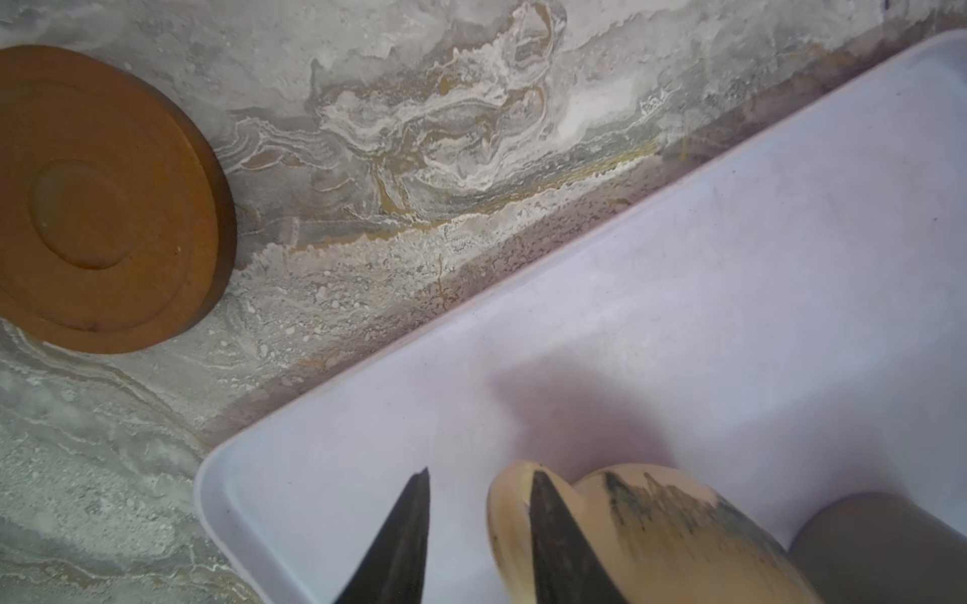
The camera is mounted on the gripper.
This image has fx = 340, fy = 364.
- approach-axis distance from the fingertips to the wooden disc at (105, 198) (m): 0.074
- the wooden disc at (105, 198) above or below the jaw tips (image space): above
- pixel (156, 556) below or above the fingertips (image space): below
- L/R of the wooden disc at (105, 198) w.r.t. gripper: left
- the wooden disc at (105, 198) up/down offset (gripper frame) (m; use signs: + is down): -0.060
